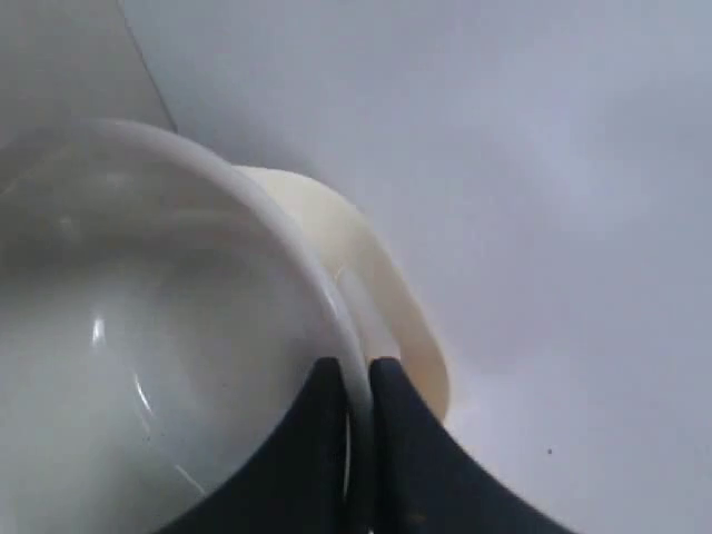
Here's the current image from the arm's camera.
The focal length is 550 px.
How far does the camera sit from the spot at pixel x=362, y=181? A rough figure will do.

Approx. 34 centimetres

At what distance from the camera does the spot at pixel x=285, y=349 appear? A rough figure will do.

Approx. 15 centimetres

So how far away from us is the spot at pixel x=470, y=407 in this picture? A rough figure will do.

Approx. 29 centimetres

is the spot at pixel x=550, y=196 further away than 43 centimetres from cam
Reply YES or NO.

NO

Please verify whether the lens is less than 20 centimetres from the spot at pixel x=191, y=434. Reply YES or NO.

YES

